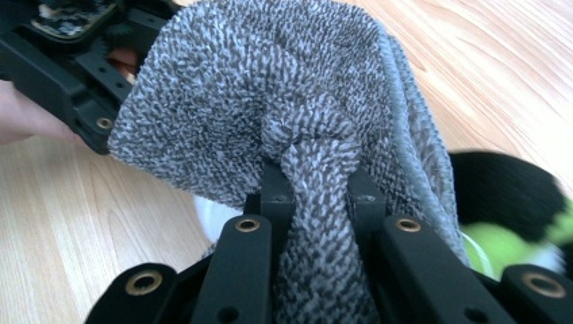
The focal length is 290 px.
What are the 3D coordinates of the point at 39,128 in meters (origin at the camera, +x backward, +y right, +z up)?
(-0.161, -0.136, 0.018)

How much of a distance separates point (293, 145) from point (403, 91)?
55mm

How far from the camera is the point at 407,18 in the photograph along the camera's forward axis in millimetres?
272

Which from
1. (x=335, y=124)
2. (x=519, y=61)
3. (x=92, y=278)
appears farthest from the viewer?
(x=519, y=61)

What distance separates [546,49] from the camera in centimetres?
24.7

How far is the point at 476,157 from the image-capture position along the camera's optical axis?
0.615 feet

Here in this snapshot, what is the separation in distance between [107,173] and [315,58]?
213 mm

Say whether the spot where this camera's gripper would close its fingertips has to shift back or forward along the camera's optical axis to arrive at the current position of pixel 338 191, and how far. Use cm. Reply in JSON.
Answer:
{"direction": "back", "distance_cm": 3.3}

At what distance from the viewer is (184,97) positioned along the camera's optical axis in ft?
0.310

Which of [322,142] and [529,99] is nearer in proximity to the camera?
[322,142]

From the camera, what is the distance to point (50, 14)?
0.130m

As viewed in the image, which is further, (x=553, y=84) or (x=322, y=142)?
(x=553, y=84)

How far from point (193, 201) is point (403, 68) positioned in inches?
6.88

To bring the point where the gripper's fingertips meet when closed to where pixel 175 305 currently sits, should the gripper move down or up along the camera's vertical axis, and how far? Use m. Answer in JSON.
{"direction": "down", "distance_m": 0.021}

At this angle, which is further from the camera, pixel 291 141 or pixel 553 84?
pixel 553 84

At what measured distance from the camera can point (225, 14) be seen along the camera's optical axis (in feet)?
0.310

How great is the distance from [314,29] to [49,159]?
10.35 inches

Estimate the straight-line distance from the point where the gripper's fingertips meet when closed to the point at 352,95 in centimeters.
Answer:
3.8

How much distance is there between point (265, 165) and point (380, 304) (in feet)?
0.163

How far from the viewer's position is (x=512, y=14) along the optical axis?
26.2 cm

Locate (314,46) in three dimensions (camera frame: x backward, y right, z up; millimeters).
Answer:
(-116, 11, 46)

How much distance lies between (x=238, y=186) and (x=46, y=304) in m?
0.214

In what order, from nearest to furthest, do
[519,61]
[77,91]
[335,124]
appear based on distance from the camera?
[335,124]
[77,91]
[519,61]

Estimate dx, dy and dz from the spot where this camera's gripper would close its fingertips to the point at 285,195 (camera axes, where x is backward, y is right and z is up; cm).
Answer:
(3.4, -0.9, -0.2)

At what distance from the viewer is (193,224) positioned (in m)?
0.223

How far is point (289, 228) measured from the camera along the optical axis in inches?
3.03

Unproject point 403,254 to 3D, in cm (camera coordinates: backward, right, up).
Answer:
(-6.1, 2.5, -1.9)
